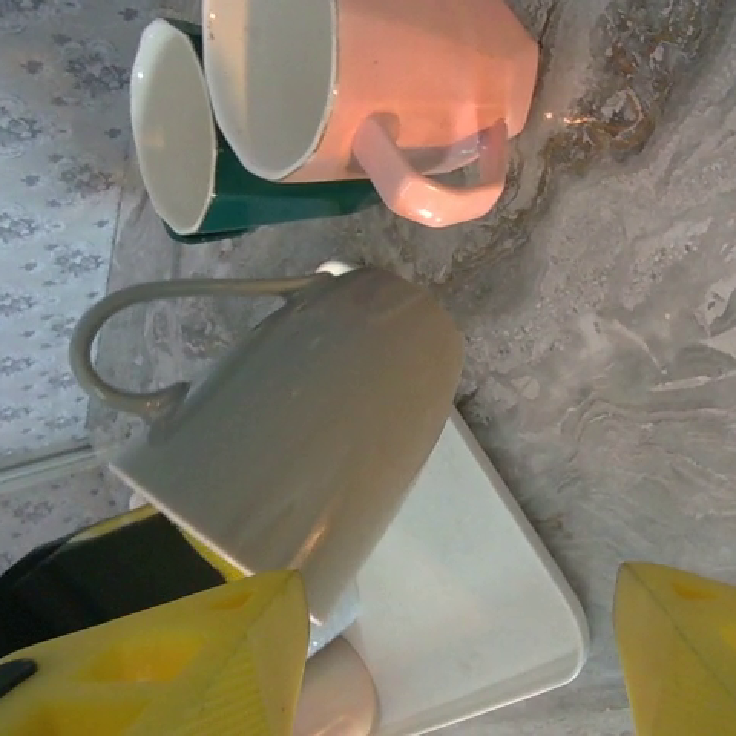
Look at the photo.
Operator: How would the gripper need to translate, in its own coordinates, for its tips to touch the pink mug near (393, 92)?
1: 1.9 cm left / 7.0 cm down / 13.3 cm forward
2: 1.9 cm left / 7.0 cm up / 13.3 cm forward
Robot: 2
Operator: Estimate how far the dark green mug near (204, 195) sits to the left or right of the gripper tips.
1: 10.2 cm right
2: 10.2 cm left
Robot: 2
Operator: Along the gripper's forward direction, how far do the fingertips have left to the white tray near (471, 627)?
1: 18.7 cm
2: 36.0 cm
3: 69.3 cm
Robot: 1
Operator: What horizontal-and-vertical displacement aligns the gripper with the white tray?
1: 1.0 cm right / 22.0 cm up
2: 1.0 cm right / 22.0 cm down
Robot: 2
Operator: how far forward must the claw go to be level with the glossy grey ceramic mug near (287, 459)
1: 4.6 cm
2: 3.0 cm
3: 7.1 cm
4: 10.9 cm
Robot: 3
